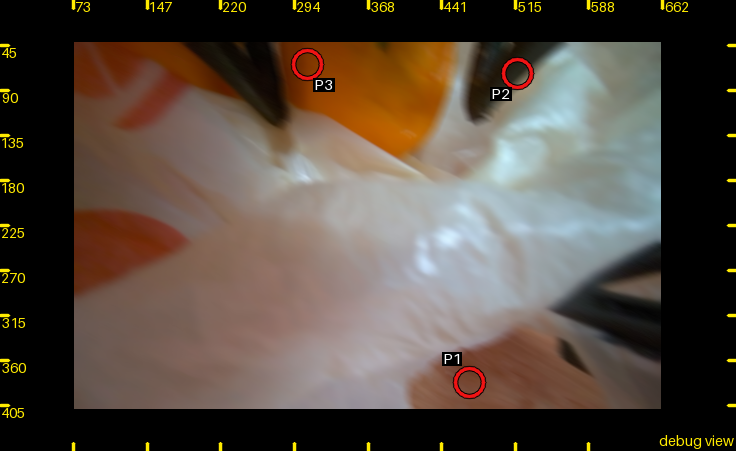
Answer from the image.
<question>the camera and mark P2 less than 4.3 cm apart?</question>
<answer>no</answer>
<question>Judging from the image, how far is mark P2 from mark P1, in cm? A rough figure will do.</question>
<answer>around 19 cm</answer>
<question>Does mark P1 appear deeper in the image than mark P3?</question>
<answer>yes</answer>
